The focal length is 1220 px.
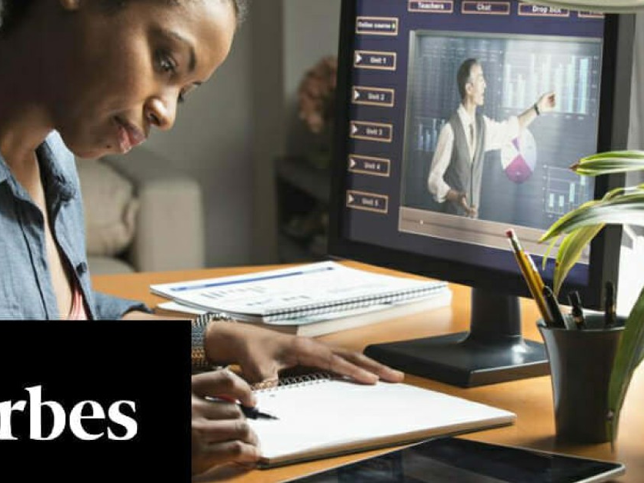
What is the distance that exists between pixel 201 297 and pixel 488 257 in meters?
0.43

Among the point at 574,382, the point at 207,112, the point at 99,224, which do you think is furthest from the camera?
the point at 207,112

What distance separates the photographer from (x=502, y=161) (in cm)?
127

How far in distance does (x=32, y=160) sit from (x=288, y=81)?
9.17ft

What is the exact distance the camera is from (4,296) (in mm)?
1110

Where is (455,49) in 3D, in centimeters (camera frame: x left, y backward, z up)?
(-14, -132, 21)

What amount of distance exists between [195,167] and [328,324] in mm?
2909

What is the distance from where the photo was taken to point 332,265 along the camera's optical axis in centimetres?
174

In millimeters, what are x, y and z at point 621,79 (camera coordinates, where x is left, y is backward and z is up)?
(-281, -1153, 152)

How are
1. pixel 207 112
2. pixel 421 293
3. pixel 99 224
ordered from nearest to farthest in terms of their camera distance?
pixel 421 293 → pixel 99 224 → pixel 207 112

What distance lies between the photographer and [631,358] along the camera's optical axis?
0.89 meters

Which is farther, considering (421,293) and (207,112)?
(207,112)

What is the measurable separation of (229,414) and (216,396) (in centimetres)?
8

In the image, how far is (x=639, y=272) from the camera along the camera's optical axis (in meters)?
1.51

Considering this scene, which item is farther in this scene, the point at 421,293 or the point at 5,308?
the point at 421,293

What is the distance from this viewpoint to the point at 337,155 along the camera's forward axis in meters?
1.49

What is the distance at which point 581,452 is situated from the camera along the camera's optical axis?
1.04 metres

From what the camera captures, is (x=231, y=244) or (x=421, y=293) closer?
(x=421, y=293)

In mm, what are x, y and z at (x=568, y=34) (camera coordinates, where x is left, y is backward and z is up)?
(-241, -1198, 203)

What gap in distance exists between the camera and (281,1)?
4029mm

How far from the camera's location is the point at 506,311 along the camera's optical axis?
1348 mm

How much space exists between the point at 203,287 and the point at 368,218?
0.94 ft

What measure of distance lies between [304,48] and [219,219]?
730 millimetres
